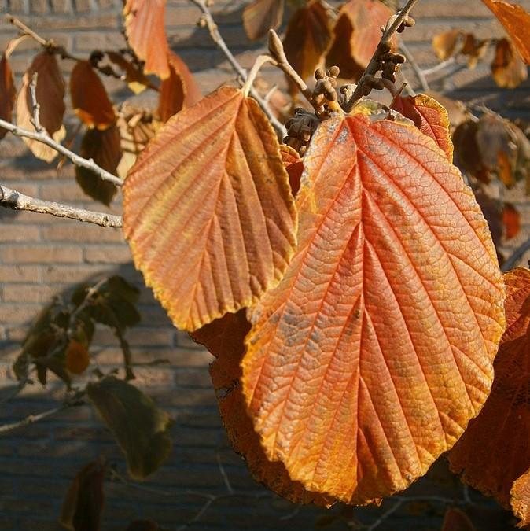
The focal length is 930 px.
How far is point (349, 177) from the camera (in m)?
0.29
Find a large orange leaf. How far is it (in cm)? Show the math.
Position in the image: (374, 315)
Edges: (346, 500), (406, 126)
Span in pixels = √((406 − 346)² + (500 − 126)²) = 379 px
Physical span ≈ 11.8 cm
Distance from the camera = focal length × physical span / span in pixels = 930 × 11.8 / 379 = 29.0 cm
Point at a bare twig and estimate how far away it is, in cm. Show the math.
Position in the image: (287, 66)
Edges: (269, 30), (313, 105)
Span in pixels = √((313 − 269)² + (105 − 30)²) = 87 px
Physical span ≈ 2.9 cm
Distance from the camera = focal length × physical span / span in pixels = 930 × 2.9 / 87 = 31.0 cm
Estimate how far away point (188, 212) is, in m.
0.28
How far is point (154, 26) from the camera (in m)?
0.44
